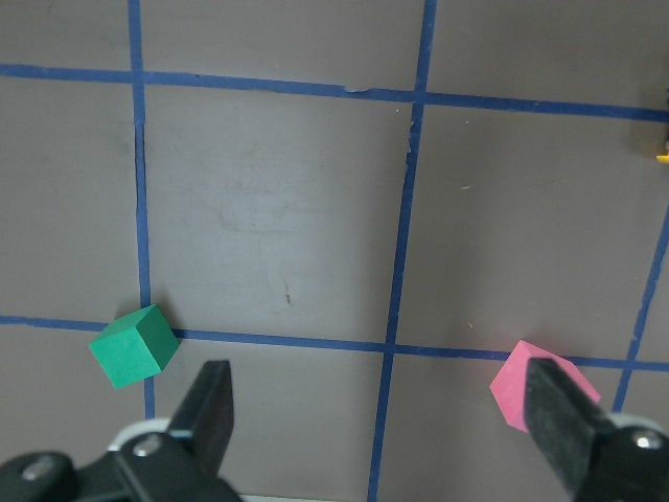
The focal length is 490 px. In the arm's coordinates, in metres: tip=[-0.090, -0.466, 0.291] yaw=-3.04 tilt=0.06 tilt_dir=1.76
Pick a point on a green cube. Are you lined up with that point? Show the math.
Green cube: pixel (133, 349)
Where the gripper would land: (360, 205)
Offset right in the image ≈ -0.202 m
Offset up in the image ≈ -0.116 m
Image right, in the arm's axes = (cos(yaw), sin(yaw)) = (cos(-3.04), sin(-3.04)) = (-0.995, -0.101)
Image up, in the arm's axes = (-sin(yaw), cos(yaw)) = (0.101, -0.995)
Move = offset right × image right + offset up × image up = -0.202 × (-0.995, -0.101) + (-0.116) × (0.101, -0.995) = (0.189, 0.136) m
Goal = tip + move = (-0.090, -0.466) + (0.189, 0.136) = (0.099, -0.330) m
Length of the move = √(0.189² + 0.136²) = 0.233 m
Lined up (within 0.02 m)? 0.233 ≥ 0.02, so no
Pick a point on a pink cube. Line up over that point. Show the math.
Pink cube: pixel (507, 387)
Where the gripper would land: (360, 205)
Offset right in the image ≈ 0.136 m
Offset up in the image ≈ -0.169 m
Image right, in the arm's axes = (cos(yaw), sin(yaw)) = (cos(-3.04), sin(-3.04)) = (-0.995, -0.101)
Image up, in the arm's axes = (-sin(yaw), cos(yaw)) = (0.101, -0.995)
Move = offset right × image right + offset up × image up = 0.136 × (-0.995, -0.101) + (-0.169) × (0.101, -0.995) = (-0.152, 0.154) m
Goal = tip + move = (-0.090, -0.466) + (-0.152, 0.154) = (-0.242, -0.312) m
Length of the move = √((-0.152)² + 0.154²) = 0.216 m
Lined up before moving (within 0.02 m)? 0.216 ≥ 0.02, so no
